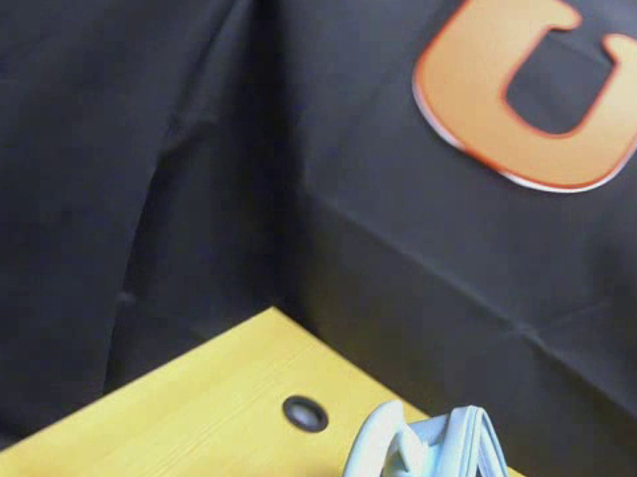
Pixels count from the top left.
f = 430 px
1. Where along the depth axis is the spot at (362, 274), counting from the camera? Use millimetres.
roughly 481 millimetres
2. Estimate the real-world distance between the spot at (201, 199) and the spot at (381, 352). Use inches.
roughly 12.6 inches
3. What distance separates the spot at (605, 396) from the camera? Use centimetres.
roughly 37.4 centimetres
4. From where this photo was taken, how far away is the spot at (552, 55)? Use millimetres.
roughly 370 millimetres
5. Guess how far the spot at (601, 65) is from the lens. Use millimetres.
roughly 349 millimetres
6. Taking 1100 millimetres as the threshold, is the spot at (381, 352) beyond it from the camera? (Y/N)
N
